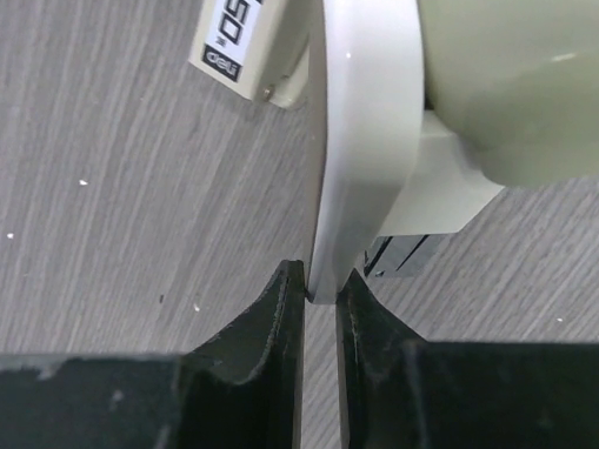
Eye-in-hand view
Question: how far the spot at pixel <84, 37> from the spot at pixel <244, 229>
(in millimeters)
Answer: 98

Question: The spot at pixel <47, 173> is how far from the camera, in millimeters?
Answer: 209

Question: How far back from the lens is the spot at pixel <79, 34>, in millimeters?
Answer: 185

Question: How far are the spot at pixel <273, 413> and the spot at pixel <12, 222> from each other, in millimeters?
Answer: 210

